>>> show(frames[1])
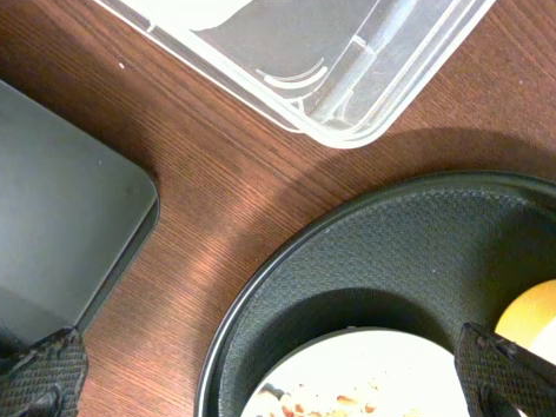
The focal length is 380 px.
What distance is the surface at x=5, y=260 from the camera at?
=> approximately 24.5 cm
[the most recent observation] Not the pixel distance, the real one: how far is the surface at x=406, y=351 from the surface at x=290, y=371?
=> approximately 8.5 cm
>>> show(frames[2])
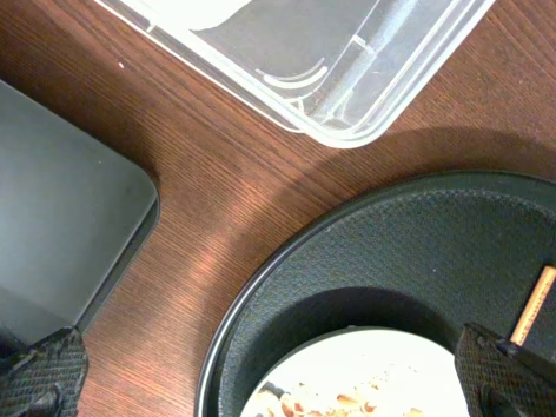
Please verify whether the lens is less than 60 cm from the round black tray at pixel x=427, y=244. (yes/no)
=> yes
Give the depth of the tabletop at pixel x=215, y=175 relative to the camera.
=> approximately 24.9 cm
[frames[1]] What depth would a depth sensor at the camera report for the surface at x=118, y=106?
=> approximately 23.4 cm
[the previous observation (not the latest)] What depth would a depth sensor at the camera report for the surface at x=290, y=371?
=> approximately 27.0 cm
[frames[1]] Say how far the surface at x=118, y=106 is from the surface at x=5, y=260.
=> approximately 12.6 cm
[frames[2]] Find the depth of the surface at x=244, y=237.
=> approximately 26.0 cm
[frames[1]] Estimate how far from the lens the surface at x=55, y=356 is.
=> approximately 8.2 cm
